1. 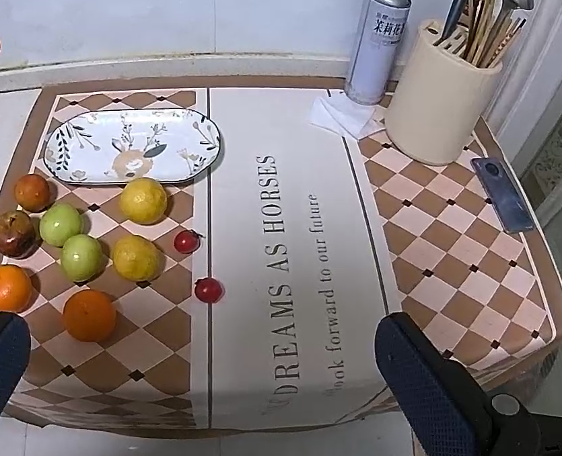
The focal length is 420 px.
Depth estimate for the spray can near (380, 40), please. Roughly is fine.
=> 63 cm
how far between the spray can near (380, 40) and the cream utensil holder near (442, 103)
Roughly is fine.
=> 15 cm
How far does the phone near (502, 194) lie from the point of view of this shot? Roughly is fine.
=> 65 cm
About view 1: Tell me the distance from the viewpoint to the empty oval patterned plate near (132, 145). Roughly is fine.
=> 61 cm
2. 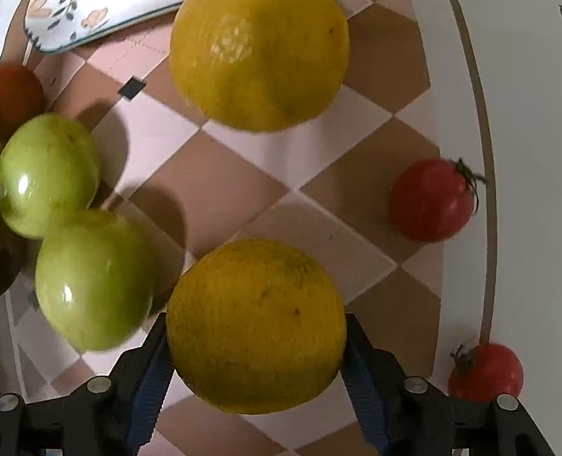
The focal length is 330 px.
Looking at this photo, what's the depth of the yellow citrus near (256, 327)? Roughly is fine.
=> 8 cm
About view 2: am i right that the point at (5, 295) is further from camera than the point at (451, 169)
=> yes
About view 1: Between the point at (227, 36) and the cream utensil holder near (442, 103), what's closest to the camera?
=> the cream utensil holder near (442, 103)
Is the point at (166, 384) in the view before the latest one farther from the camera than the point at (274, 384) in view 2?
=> yes
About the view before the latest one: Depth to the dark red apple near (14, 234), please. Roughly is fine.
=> 45 cm
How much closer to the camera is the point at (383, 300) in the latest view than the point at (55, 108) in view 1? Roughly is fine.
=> 53 cm
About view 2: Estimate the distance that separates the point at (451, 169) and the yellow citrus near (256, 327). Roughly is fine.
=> 8 cm
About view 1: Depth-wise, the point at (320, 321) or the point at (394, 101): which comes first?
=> the point at (320, 321)
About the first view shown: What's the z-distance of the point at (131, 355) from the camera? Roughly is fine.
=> 45 cm
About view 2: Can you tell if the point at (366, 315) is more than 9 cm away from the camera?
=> yes
